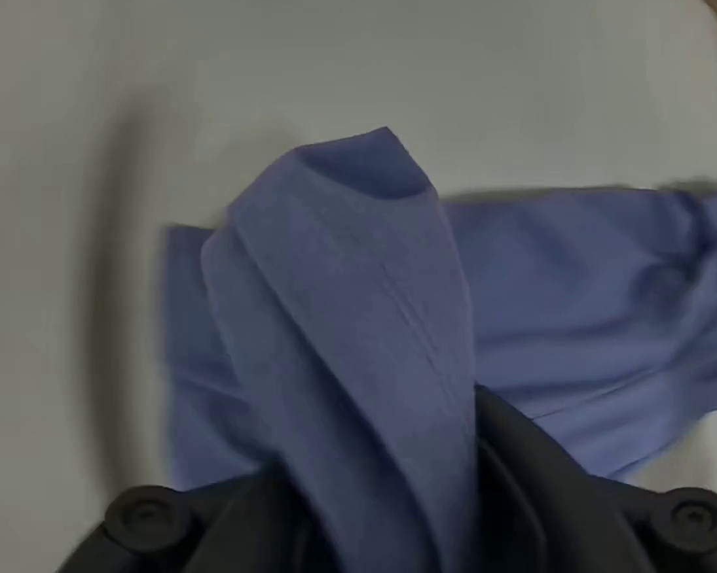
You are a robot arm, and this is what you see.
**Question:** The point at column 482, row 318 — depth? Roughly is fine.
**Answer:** 15 cm

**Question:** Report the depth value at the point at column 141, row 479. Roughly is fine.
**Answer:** 15 cm

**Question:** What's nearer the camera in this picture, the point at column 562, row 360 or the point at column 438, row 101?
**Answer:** the point at column 562, row 360

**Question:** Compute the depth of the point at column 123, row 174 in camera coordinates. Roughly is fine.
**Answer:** 16 cm

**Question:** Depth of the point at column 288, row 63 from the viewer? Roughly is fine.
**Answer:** 18 cm

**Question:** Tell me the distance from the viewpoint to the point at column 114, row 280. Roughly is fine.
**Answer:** 16 cm

